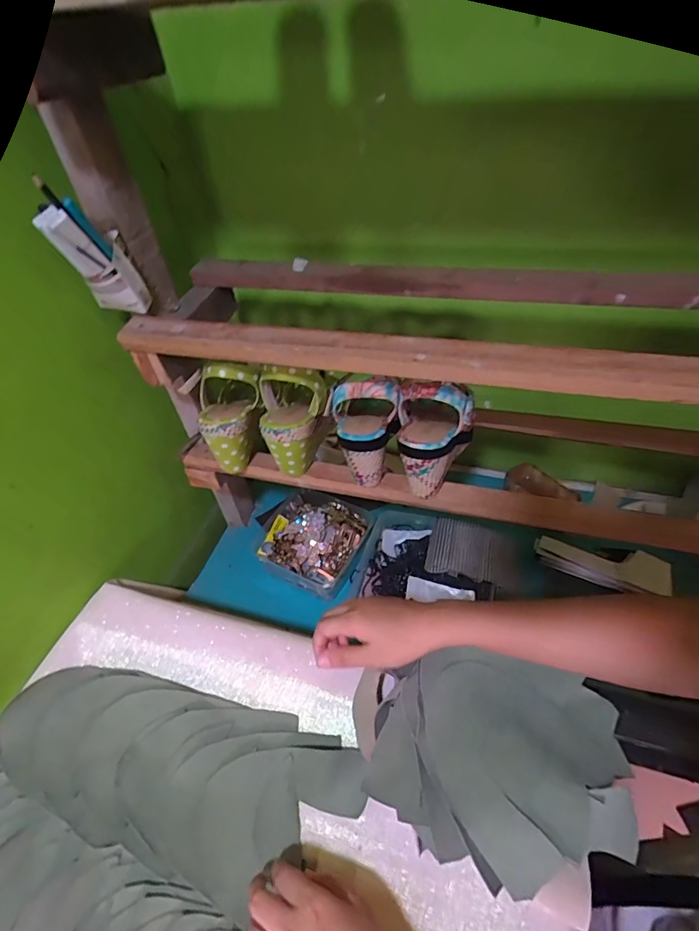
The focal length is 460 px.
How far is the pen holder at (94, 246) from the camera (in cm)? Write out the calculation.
Edges: (32, 176), (146, 314)
Physical span ≈ 18.5 cm
Span in the image = √((146 - 32)² + (314 - 176)²) = 179 px
Distance from the camera = focal length · physical span / span in the image = 460 · 18.5 / 179 = 47.5 cm
